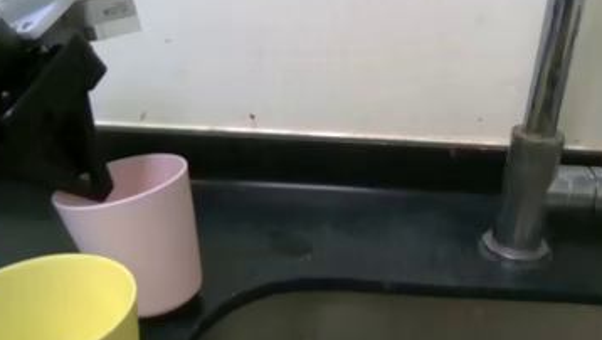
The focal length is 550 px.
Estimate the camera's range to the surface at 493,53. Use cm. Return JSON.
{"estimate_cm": 44.5}
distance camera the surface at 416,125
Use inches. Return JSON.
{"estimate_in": 18.7}
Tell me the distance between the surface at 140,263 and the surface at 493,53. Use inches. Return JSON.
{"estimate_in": 12.5}
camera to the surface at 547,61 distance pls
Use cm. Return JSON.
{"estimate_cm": 34.3}
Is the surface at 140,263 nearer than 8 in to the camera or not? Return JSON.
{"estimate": false}
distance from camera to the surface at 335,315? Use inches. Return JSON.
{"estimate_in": 13.8}
